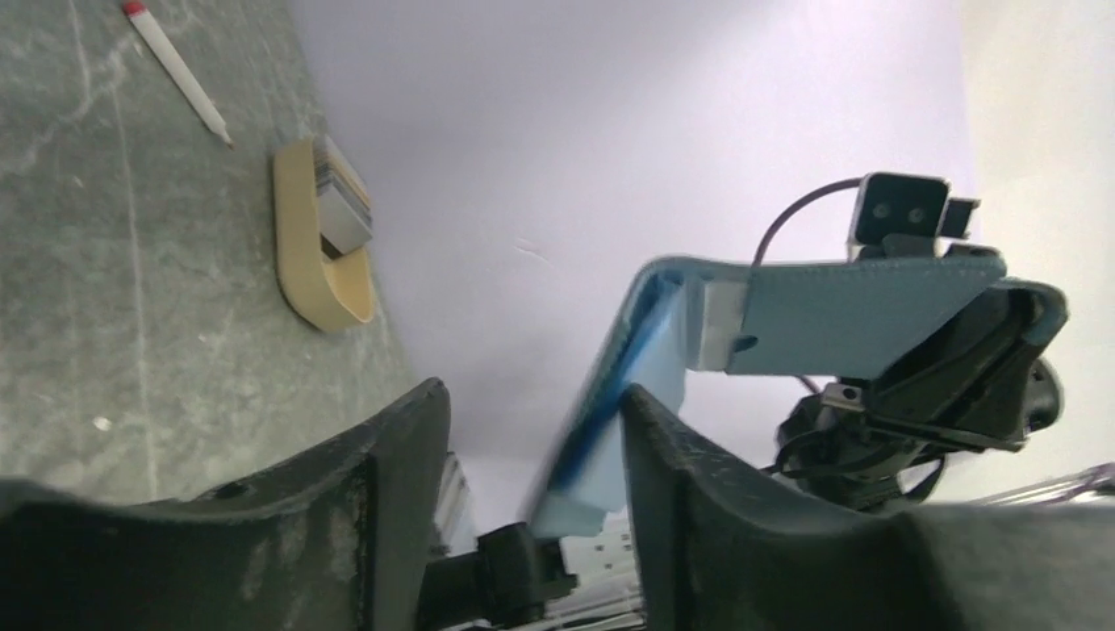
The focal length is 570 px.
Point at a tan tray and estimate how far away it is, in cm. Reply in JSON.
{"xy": [326, 285], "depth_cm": 47.4}
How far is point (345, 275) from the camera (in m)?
0.575
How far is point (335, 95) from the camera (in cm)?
76.7
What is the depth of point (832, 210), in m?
0.769
